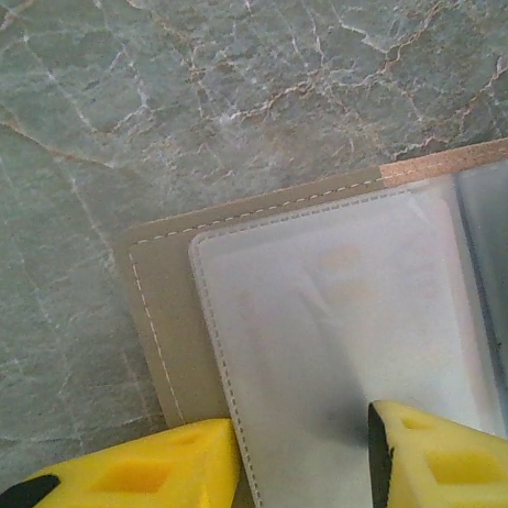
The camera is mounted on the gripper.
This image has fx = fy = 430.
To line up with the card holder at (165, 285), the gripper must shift left.
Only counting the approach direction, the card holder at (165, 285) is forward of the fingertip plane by 0.013 metres.
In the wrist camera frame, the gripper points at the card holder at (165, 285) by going up.
